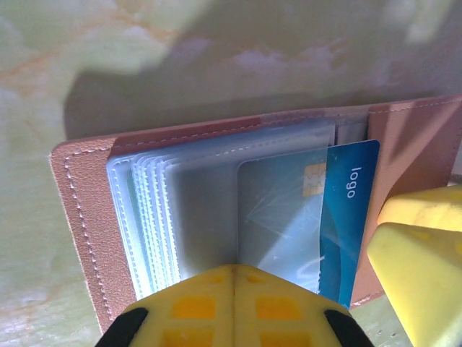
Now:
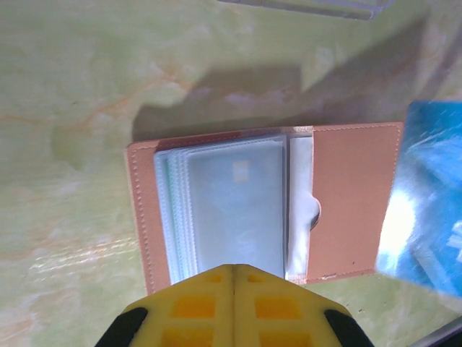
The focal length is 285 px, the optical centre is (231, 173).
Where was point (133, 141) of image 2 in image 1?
[67, 138]
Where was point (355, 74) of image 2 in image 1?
[443, 22]
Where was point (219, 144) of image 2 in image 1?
[222, 145]
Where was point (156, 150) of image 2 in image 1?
[110, 154]
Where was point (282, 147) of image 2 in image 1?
[328, 145]
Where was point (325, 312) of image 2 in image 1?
on the gripper
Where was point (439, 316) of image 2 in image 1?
out of view
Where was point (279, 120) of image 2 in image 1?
[321, 97]
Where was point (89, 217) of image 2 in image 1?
[0, 268]
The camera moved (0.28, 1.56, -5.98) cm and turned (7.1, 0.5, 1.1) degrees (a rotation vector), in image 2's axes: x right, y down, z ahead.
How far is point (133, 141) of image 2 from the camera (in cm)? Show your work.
Same point in image 1: (67, 138)
Lens distortion: small
Corrected for the turn = (67, 138) rotated by (-7.1, -0.5, -1.1) degrees = (65, 177)
Shift in x = 65 − 133 = -68 px
Pixels from centre = 65 − 231 = -166 px
Depth = (focal length × move right − pixels from centre × move ahead) ÷ shift = (285 × 0.28 − (-166) × (-5.98)) ÷ (-68) = (79.8 − 992.68) ÷ (-68) = -912.88 ÷ (-68) = 13.4 cm
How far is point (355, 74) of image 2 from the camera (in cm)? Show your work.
Same point in image 1: (443, 22)
Lens distortion: small
Corrected for the turn = (443, 22) rotated by (-7.1, -0.5, -1.1) degrees = (425, 62)
Shift in x = 425 − 355 = 70 px
Pixels from centre = 425 − 231 = 194 px
Depth = (focal length × move right − pixels from centre × move ahead) ÷ shift = (285 × 0.28 − 194 × (-5.98)) ÷ 70 = (79.8 − (-1160.12)) ÷ 70 = 1239.92 ÷ 70 = 17.7 cm
